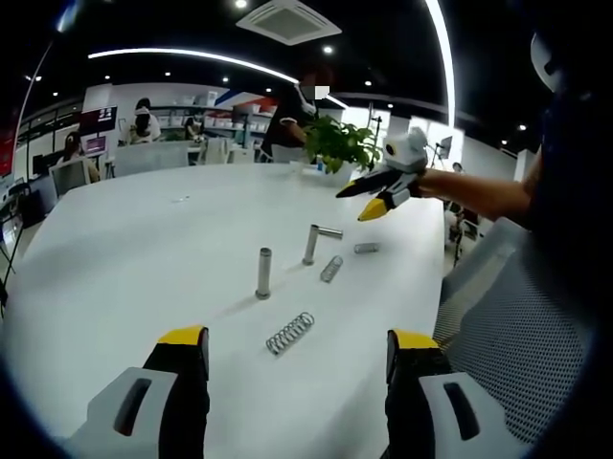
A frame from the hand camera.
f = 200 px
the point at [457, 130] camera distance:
320.8 cm.
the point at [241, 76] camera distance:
357.7 cm.
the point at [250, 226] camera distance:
37.5 cm.
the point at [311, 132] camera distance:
81.3 cm.
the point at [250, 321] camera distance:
17.9 cm.
